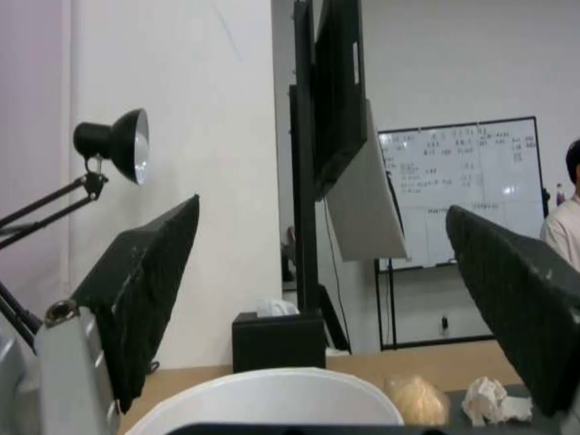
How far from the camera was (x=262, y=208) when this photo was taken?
2.749ft

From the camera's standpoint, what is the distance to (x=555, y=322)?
7.6cm

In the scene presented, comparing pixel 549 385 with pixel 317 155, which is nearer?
pixel 549 385

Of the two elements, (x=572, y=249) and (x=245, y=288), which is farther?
(x=572, y=249)

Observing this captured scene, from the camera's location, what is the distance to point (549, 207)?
115.59 inches

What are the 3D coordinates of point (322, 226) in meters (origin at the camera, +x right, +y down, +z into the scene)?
(0.303, 0.063, 2.989)

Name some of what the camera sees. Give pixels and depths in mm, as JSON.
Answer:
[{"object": "ball", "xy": [417, 401], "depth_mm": 424}, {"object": "bowl", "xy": [264, 401], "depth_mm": 386}]

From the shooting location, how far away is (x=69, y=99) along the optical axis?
32.64 inches

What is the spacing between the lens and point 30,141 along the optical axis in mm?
804

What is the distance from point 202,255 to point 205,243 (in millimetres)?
25

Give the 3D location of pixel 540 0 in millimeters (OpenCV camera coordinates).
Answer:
(2445, -1587, 3057)

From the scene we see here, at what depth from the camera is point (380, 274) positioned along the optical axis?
9.552 ft

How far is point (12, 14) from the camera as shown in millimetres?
826

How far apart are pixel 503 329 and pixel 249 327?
632 mm

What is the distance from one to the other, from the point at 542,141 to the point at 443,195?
3.525ft

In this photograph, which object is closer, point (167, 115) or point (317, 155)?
point (167, 115)

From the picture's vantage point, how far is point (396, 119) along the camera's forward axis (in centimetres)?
299.9

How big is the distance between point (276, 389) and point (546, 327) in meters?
0.348
